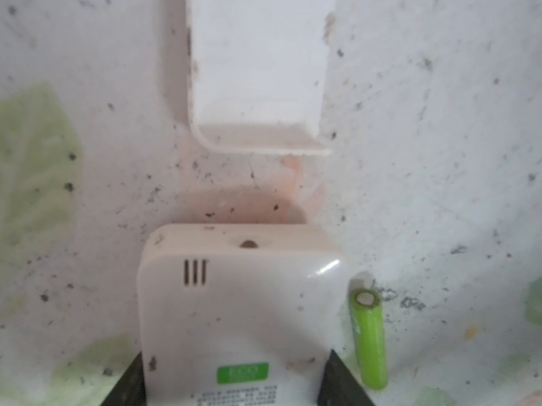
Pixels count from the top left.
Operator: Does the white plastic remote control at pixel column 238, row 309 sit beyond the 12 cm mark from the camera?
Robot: Nope.
